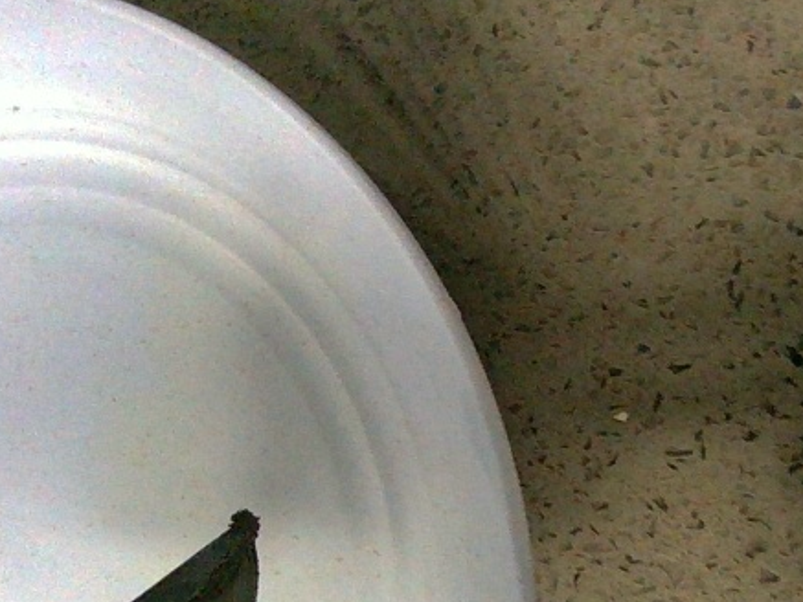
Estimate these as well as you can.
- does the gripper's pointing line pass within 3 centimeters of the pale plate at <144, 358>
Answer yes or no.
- No
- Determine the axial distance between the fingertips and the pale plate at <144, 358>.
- Approximately 4.2 centimeters.
